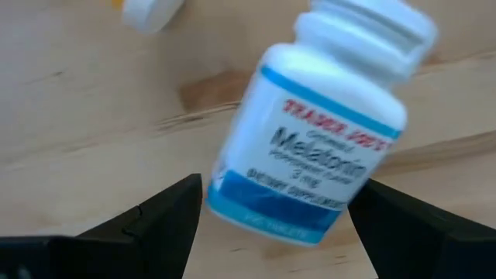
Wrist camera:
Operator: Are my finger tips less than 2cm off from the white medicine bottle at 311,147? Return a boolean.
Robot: False
